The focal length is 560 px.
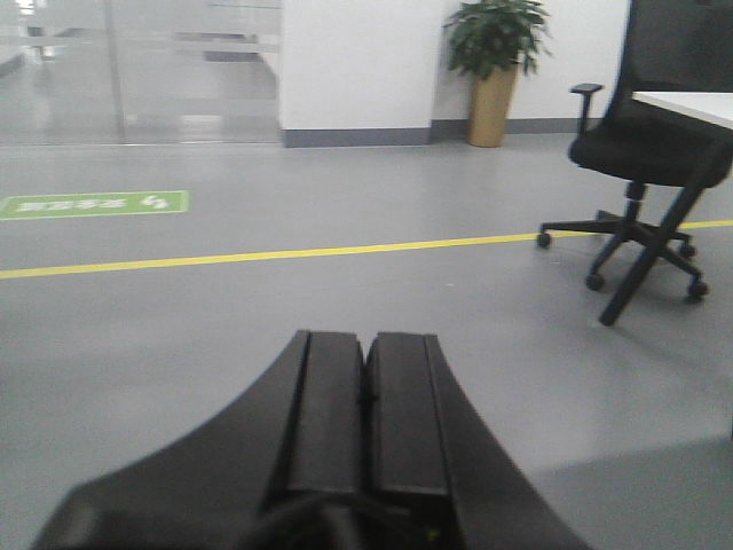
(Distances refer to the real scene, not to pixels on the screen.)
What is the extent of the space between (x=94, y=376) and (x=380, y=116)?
2.56m

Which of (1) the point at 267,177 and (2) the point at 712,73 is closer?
(2) the point at 712,73

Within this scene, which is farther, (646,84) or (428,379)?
(646,84)

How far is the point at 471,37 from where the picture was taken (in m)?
3.46

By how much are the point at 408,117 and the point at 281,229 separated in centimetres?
160.9

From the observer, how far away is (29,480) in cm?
115.6

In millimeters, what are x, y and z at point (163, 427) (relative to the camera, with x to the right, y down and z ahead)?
(-439, 413, 1310)

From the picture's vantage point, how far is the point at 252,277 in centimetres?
198.6

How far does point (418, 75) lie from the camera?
354.4cm

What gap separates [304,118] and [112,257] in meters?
1.71

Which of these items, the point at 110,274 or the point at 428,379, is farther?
the point at 110,274

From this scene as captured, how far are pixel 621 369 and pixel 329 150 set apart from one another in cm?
232.2

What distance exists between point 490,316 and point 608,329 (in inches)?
14.48

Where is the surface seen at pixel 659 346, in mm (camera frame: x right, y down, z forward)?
(927, 298, 1732)

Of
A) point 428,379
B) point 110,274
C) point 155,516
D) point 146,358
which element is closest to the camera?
point 155,516

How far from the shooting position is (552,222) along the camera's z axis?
7.935 ft

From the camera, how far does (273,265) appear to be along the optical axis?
6.818ft

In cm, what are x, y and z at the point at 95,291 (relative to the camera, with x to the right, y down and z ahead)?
(-83.8, 14.0, 184.7)

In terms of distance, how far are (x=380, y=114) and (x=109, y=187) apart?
1.68 meters

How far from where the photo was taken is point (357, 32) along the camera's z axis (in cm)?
332.2

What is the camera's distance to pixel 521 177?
3.25 m

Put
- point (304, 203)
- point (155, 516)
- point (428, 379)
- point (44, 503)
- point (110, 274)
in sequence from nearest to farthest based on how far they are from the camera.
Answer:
point (155, 516)
point (428, 379)
point (44, 503)
point (110, 274)
point (304, 203)

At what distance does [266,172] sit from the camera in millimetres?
3069
